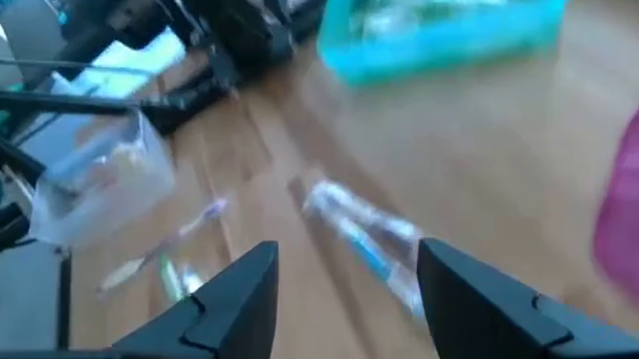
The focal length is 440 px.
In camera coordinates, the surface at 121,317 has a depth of 19.3 in.
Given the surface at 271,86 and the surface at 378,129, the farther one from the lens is the surface at 271,86.
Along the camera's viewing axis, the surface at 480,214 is 14.9 in out.
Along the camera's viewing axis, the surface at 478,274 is 3.3 in out.
